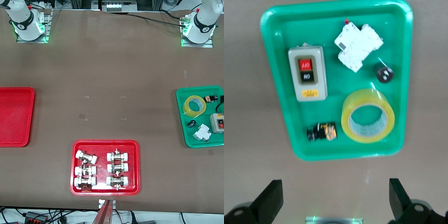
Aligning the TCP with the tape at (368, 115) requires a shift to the right.
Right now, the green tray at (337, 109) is 0.26 metres from the gripper tips.
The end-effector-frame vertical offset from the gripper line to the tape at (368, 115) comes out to 0.04 metres up.
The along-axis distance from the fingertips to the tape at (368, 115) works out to 0.26 metres.
